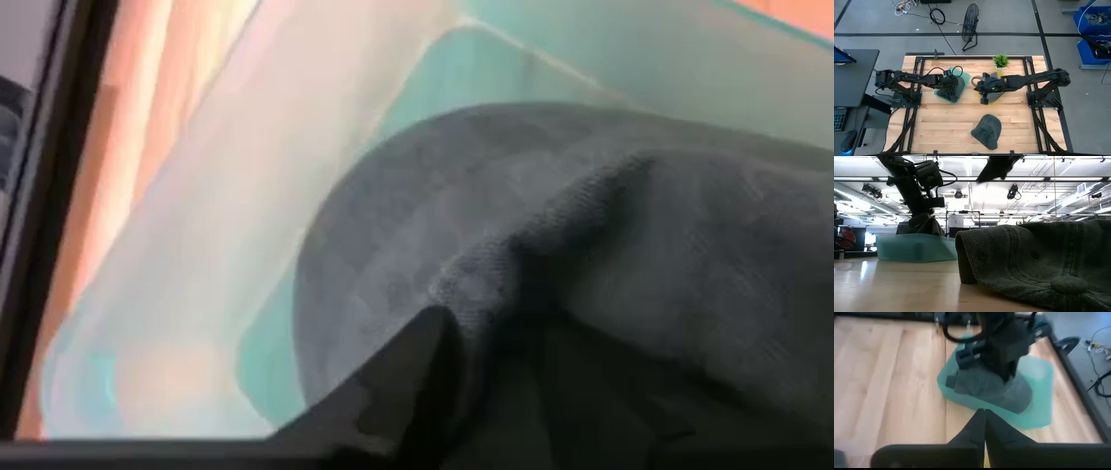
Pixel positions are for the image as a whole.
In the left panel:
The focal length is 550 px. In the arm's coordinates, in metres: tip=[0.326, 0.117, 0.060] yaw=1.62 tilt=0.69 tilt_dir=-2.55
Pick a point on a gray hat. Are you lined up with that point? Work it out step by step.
Gray hat: at (660, 252)
Going straight down, the gripper lands at: (494, 335)
Offset right in the picture ≈ 0.033 m
Offset up in the picture ≈ 0.012 m
Picture right, in the arm's axes = (cos(yaw), sin(yaw)) = (cos(1.62), sin(1.62)) = (-0.049, 0.999)
Picture up, in the arm's axes = (-sin(yaw), cos(yaw)) = (-0.999, -0.049)
Move = offset right × picture right + offset up × picture up = 0.033 × (-0.049, 0.999) + 0.012 × (-0.999, -0.049) = (-0.014, 0.032) m
Goal = tip + move = (0.326, 0.117) + (-0.014, 0.032) = (0.312, 0.149) m
Distance to move = √((-0.014)² + 0.032²) = 0.035 m
Lined up (within 0.02 m)? 0.035 ≥ 0.02, so no
